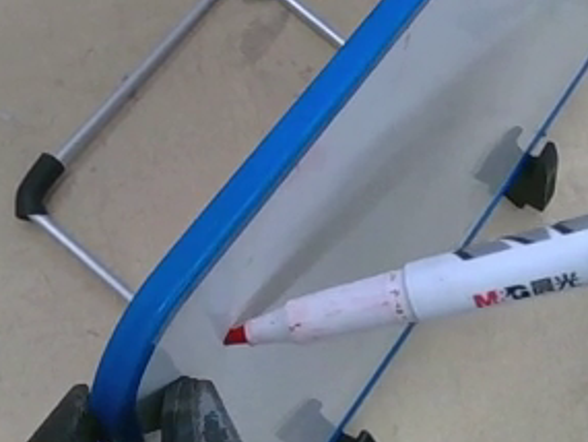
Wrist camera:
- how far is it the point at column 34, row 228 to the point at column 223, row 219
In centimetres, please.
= 21.9
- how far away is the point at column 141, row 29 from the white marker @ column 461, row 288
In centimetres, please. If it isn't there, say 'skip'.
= 26.3
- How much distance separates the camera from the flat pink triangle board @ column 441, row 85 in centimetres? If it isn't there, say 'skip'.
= skip
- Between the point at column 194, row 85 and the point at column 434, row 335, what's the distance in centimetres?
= 14.2
